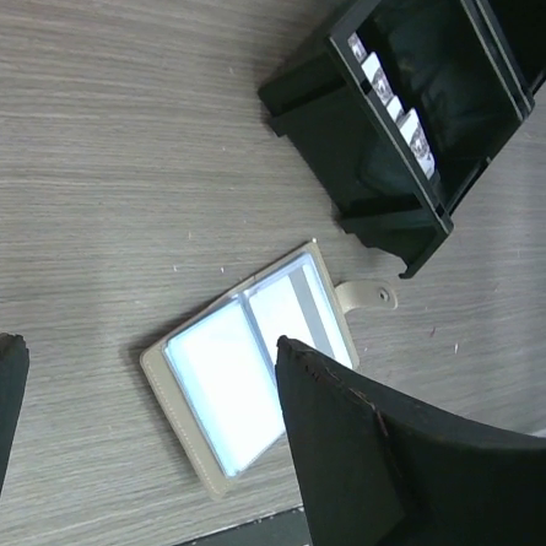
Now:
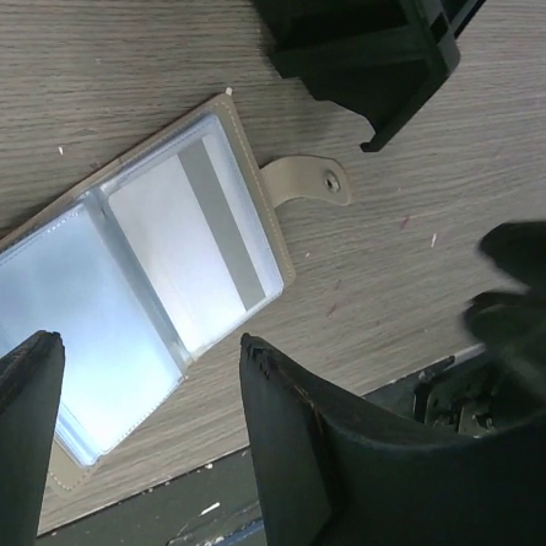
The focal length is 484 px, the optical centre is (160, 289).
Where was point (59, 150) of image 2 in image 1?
[221, 269]
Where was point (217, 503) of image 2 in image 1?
[306, 545]
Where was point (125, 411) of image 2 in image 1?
[254, 441]
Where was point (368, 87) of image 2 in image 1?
[401, 240]
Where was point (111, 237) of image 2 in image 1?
[249, 322]
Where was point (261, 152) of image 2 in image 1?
[334, 277]
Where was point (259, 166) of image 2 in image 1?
[334, 285]
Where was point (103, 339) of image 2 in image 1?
[242, 388]
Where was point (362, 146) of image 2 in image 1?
[399, 275]
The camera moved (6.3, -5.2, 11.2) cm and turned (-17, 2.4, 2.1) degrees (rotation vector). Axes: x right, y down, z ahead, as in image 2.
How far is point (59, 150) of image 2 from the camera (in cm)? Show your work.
Same point in image 1: (221, 269)
Lens distortion: small
Corrected for the turn = (221, 269) rotated by (17, -2.4, -2.1) degrees = (200, 117)
Shift in x = 200 - 59 = 141 px
Pixels from centre = 200 - 160 = 40 px
Depth = (focal length * move right - pixels from centre * move ahead) / shift = (484 * 6.3 - 40 * 11.2) / 141 = (3049.2 - 448) / 141 = 2601.2 / 141 = 18.4 cm
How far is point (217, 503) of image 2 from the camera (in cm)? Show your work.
Same point in image 1: (306, 545)
Lens distortion: small
Corrected for the turn = (306, 545) rotated by (17, -2.4, -2.1) degrees = (277, 376)
Shift in y = 376 - 503 = -127 px
Pixels from centre = 376 - 289 = 87 px
Depth = (focal length * move down - pixels from centre * move ahead) / shift = (484 * (-5.2) - 87 * 11.2) / (-127) = (-2516.8 - 974.4) / (-127) = -3491.2 / (-127) = 27.5 cm
